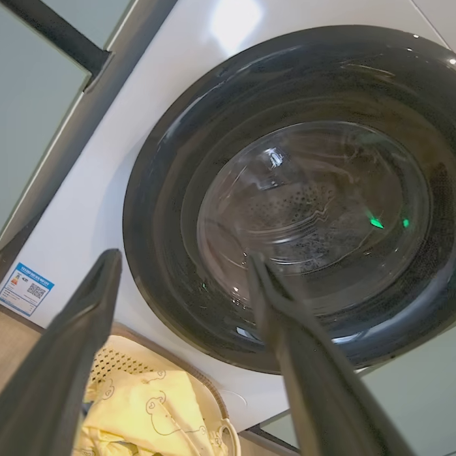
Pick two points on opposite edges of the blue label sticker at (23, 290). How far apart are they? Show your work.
Real size ≈ 6.9 cm
Edges: (7, 280), (41, 301)
Size in pixels = sqrt((41 - 7)^2 + (301 - 280)^2) = 40 px
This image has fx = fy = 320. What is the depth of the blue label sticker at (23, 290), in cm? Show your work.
Depth = focal length * real size / size in pixels = 320 * 6.9 / 40 = 55.2 cm
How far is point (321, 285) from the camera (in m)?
0.49
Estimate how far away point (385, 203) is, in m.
0.42
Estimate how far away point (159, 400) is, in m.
0.50
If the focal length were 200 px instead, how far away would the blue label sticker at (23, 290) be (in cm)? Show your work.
Depth = focal length * real size / size in pixels = 200 * 6.9 / 40 = 34.5 cm
